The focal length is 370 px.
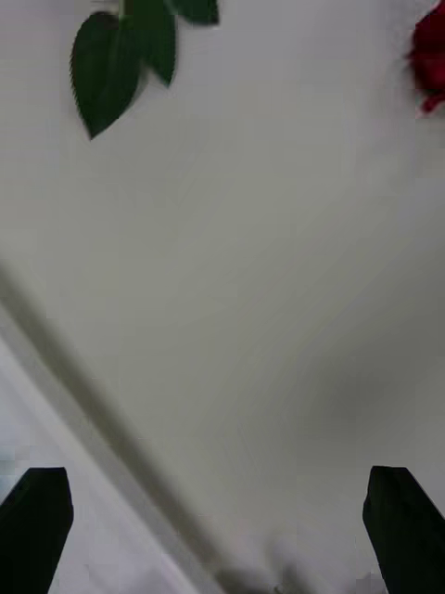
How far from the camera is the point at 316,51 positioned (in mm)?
251

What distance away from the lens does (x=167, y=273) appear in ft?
0.862

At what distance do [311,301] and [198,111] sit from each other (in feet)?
0.514

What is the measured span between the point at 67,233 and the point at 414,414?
294 mm

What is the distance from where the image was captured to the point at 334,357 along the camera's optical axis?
0.272m

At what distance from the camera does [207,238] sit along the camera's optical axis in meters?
0.261

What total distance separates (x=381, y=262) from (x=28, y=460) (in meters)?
0.300

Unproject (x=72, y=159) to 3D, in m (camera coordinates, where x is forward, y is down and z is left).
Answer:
(0.253, -0.097, 0.104)

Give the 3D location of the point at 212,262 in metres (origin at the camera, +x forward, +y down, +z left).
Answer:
(0.263, -0.025, 0.006)

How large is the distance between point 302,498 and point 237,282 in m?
0.177

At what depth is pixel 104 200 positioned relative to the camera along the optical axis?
25.7 cm

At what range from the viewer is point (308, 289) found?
0.267 m

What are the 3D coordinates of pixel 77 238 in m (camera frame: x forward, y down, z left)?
(0.259, -0.042, 0.102)

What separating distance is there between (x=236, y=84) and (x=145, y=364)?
20.9 cm

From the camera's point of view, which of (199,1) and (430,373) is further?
(430,373)

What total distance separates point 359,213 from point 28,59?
0.254 metres

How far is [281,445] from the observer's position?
0.278 metres

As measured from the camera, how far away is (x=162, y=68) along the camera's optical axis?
24.6 centimetres

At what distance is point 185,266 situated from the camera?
10.34 inches
